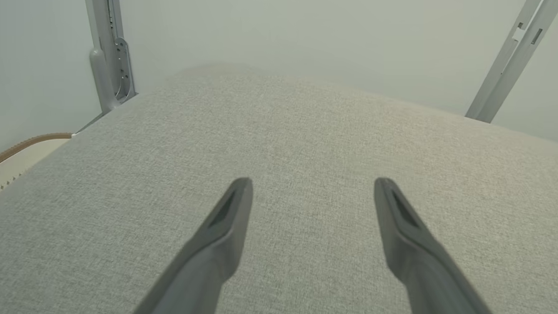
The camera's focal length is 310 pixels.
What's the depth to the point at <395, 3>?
68.5 centimeters
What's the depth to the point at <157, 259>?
21.7 centimeters
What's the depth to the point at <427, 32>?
69.7 centimeters
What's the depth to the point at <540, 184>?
32.7 centimeters
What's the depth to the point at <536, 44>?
64.8 centimeters
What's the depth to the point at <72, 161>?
29.4 centimeters
